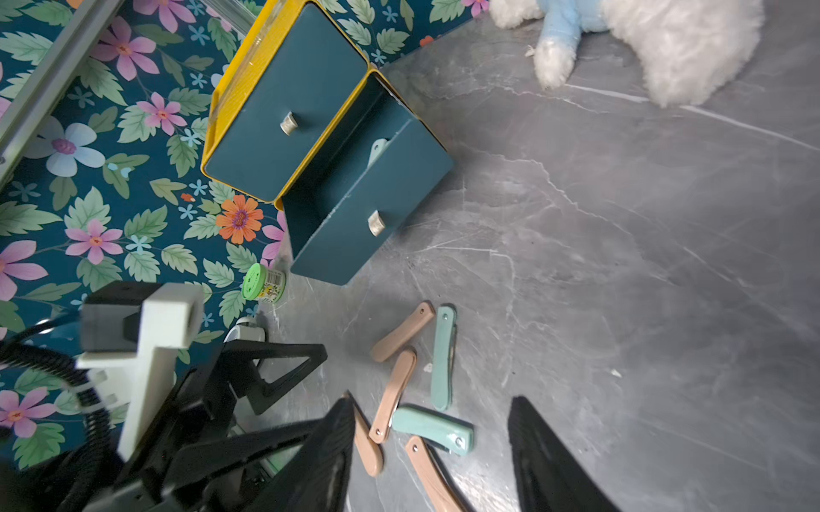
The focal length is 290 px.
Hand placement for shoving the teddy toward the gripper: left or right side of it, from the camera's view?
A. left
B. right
B.
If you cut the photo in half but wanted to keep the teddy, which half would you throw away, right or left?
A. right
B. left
B.
